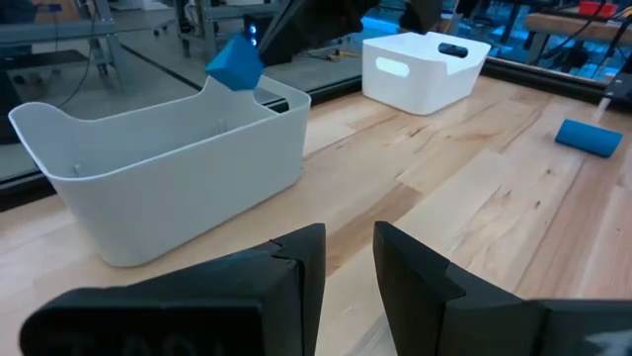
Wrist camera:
Q1. Where is the blue cuboid block at [235, 67] left-right relative to the gripper fingers, and how far?
a: 70 mm to the left
b: 70 mm to the right
A1. a

Q2. How far is it, along the gripper's heading, from the fingertips to the white bin at [161, 168]?
a: 87 mm
b: 168 mm
A2. a

Q3. sideways offset the white bin at [161, 168] vs gripper
a: 106 mm to the right
b: 106 mm to the left
A3. b

Q4. Is the blue cylinder to the gripper's left or to its right?
a: right
b: left
A4. a

Q5. By how much should the gripper move forward to bring its tips level with the blue cuboid block at [235, 67]?
a: 80 mm
b: 144 mm
A5. b

